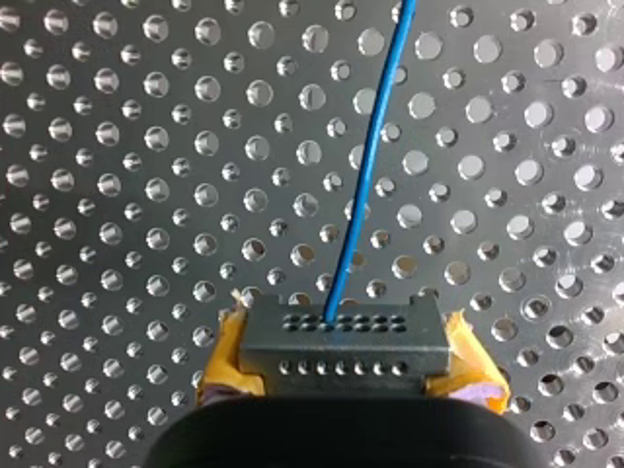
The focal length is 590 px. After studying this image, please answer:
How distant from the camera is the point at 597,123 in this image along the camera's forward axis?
0.659ft

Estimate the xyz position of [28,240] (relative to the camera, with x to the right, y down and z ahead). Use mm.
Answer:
(-119, 3, 252)

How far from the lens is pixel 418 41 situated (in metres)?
0.206

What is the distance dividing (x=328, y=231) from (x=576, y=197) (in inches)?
3.59

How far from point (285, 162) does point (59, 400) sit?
15.2 cm

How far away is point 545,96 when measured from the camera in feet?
0.662

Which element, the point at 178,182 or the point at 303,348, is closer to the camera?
the point at 303,348

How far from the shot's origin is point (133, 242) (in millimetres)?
244

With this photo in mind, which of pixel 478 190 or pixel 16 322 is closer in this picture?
pixel 478 190

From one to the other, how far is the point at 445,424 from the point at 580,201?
0.507ft

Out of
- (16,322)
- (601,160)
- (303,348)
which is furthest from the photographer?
(16,322)

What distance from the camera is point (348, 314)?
0.124 meters

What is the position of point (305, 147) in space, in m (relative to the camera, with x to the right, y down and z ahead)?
(-0.003, -0.033, 0.222)

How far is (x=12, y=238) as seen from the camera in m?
0.254

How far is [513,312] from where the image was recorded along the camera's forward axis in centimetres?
22.0

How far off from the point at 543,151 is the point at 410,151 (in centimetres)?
4.6

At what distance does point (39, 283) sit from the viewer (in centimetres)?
25.6

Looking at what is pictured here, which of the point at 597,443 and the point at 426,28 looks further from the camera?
the point at 597,443

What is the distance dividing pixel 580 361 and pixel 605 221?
0.055 meters

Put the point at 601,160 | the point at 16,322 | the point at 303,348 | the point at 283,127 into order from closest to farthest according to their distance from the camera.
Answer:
the point at 303,348, the point at 601,160, the point at 283,127, the point at 16,322

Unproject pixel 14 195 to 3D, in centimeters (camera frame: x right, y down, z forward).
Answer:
(-12.2, -1.6, 24.9)

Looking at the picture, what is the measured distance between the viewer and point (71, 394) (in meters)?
0.266

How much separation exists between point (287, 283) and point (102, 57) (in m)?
0.111
